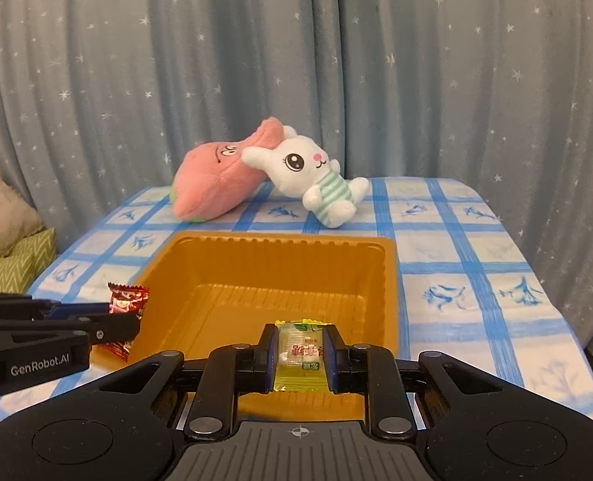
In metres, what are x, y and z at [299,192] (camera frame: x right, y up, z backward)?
(0.005, 0.070, -0.469)

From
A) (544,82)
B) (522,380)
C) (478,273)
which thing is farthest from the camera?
(544,82)

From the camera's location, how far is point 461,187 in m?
0.609

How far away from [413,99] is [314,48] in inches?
9.31

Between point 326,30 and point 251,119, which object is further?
point 251,119

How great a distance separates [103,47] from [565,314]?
1.643 meters

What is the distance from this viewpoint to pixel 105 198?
0.876 meters

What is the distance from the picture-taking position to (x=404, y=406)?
6.1 centimetres

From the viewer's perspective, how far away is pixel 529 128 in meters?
0.566

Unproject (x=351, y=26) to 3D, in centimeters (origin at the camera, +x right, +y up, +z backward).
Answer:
(11.3, 45.2, -56.4)

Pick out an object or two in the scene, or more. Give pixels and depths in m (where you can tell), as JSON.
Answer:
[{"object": "pink plush", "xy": [214, 181], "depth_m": 0.501}, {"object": "white rabbit plush", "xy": [318, 176], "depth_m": 0.470}, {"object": "table", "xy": [473, 259], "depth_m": 0.396}, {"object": "golden plastic tray", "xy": [382, 285], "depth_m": 0.289}, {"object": "yellow-green snack packet", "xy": [300, 353], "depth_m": 0.124}, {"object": "red packet", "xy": [126, 300]}]

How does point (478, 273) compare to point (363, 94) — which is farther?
point (363, 94)

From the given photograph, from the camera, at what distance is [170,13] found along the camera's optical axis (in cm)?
56.9

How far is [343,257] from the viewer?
34.7 centimetres

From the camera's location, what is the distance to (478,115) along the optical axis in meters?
0.614

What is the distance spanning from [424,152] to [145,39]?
718 mm

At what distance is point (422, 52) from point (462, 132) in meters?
0.204

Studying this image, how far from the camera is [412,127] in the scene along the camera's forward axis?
64.4cm
